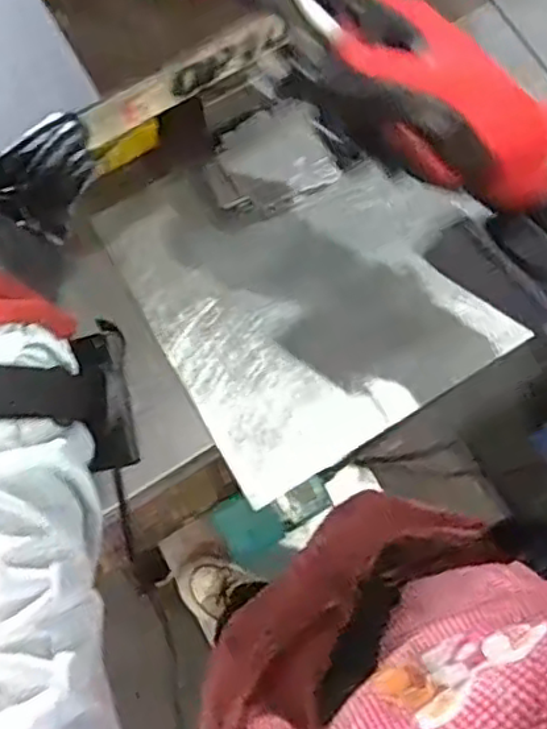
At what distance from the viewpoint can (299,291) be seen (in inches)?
22.90

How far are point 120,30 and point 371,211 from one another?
239 mm

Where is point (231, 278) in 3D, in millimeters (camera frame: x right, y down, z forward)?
(-34, -69, 581)

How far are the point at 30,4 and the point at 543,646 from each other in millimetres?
385

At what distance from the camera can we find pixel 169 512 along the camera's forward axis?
1.27 m

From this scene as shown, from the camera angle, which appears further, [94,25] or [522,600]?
[94,25]

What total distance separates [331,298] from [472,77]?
0.856ft

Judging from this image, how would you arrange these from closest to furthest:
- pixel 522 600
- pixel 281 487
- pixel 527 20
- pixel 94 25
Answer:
pixel 522 600, pixel 94 25, pixel 281 487, pixel 527 20

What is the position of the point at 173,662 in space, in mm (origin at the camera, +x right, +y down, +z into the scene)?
(-172, 494, 1300)

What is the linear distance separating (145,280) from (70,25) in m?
0.20

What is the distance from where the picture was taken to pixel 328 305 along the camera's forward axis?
0.58m

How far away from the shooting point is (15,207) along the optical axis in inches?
14.50

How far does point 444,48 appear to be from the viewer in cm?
33.8

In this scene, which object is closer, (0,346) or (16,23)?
(0,346)

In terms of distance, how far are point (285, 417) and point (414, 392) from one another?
0.10m

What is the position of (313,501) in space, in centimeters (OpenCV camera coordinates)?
(6.5, 23.0, 131.6)

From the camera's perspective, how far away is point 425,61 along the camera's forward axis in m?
0.33

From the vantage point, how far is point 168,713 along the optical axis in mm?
1283

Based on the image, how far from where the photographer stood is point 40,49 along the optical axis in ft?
1.25

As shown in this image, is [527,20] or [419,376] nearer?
[419,376]

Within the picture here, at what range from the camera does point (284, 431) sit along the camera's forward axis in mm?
558

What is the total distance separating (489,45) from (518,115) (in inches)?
14.31

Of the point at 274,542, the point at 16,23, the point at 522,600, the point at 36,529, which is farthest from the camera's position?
the point at 274,542
